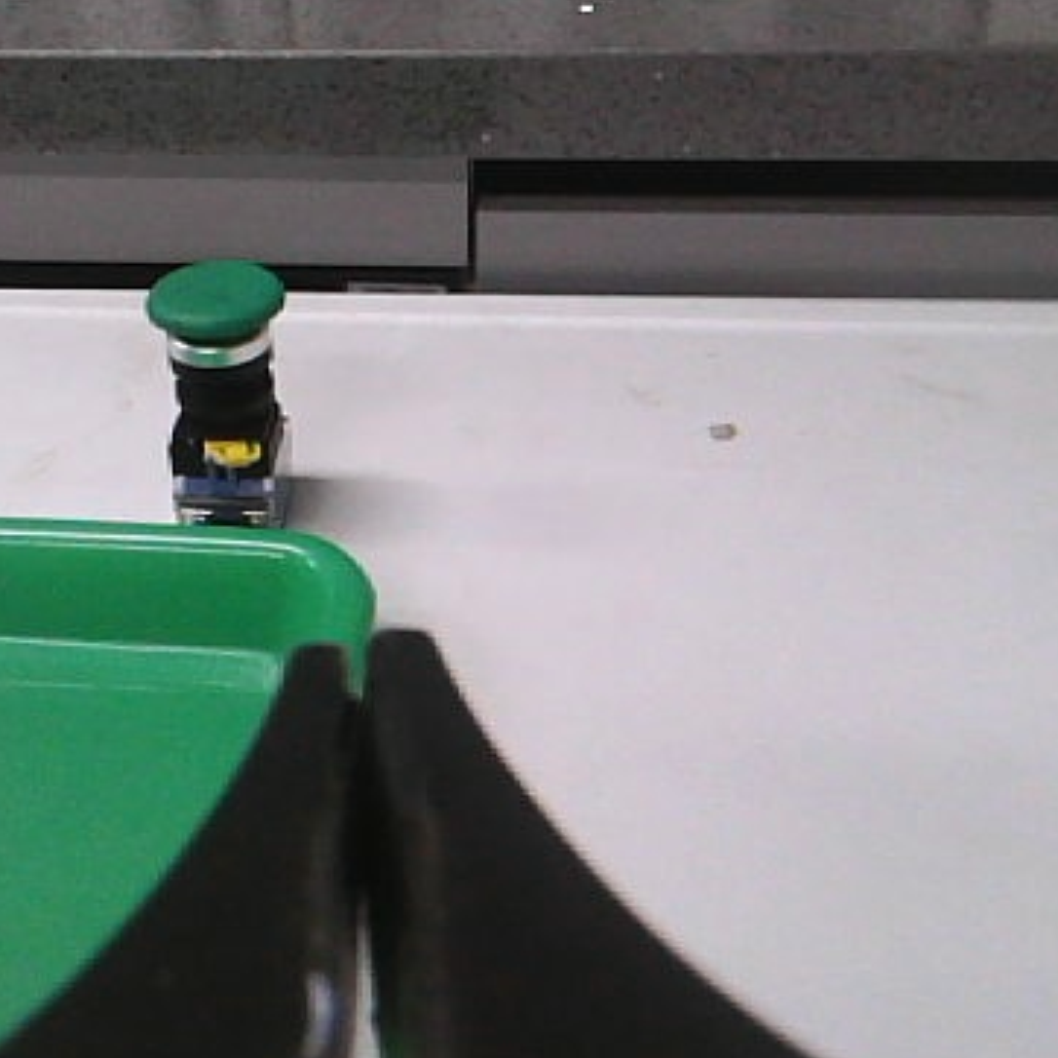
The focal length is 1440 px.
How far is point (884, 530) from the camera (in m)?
0.415
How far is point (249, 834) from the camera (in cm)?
8.3
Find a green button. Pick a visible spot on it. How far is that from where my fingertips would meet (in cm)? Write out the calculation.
Where the fingertips would meet: pixel (384, 750), depth: about 11.7 cm
Green button: pixel (211, 302), depth: about 39.1 cm
Ahead = object depth - fingertip depth = 39.1 - 11.7 = 27.4 cm
Right of the fingertips: about -4.0 cm
Down from the fingertips: about -4.6 cm
Distance = sqrt(ahead^2 + right^2 + down^2) = sqrt(27.4^2 + (-4.0)^2 + (-4.6)^2) = 28.1 cm
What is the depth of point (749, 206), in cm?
52.9
